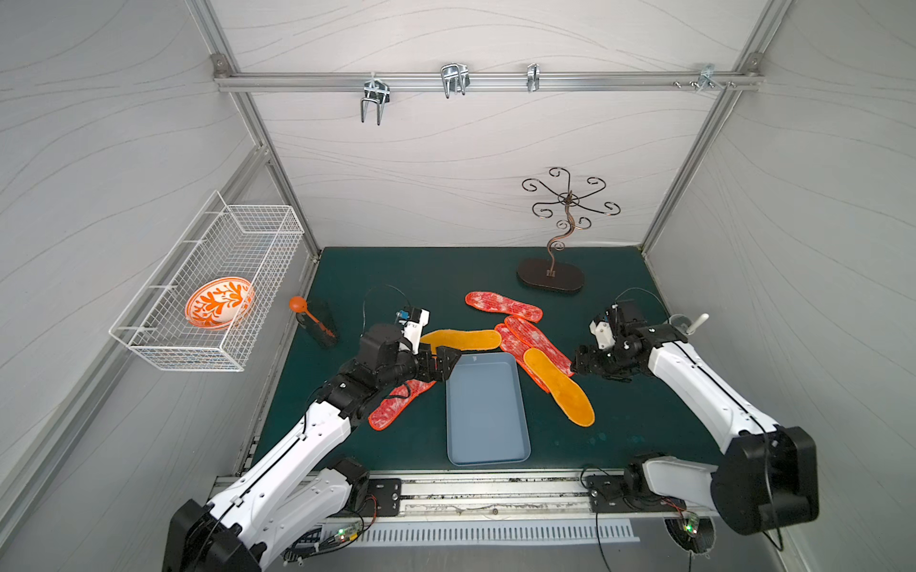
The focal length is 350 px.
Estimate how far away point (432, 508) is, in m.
0.742
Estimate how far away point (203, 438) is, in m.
0.741
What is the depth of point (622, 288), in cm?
114.2
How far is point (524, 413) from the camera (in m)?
0.834
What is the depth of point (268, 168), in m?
0.990
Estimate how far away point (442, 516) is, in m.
0.737
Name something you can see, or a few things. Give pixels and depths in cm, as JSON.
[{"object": "red insole under", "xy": [508, 344], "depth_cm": 99.5}, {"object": "aluminium top rail", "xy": [224, 82], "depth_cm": 79.0}, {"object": "red insole top", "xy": [482, 301], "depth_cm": 109.2}, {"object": "bronze scroll jewelry stand", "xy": [543, 272], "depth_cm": 115.4}, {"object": "orange patterned bowl", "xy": [218, 303], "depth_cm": 67.5}, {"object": "white wire basket", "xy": [206, 309], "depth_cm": 65.8}]
